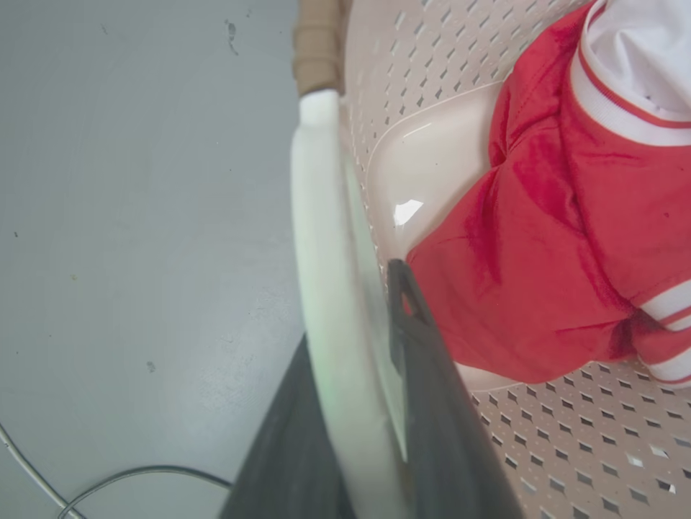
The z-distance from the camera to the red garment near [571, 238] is 211mm.
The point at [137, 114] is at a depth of 366mm.
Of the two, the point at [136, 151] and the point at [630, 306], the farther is the point at [136, 151].
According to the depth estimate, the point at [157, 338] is 330mm from the camera.
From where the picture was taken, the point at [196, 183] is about 338mm away.
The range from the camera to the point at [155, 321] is 332mm.
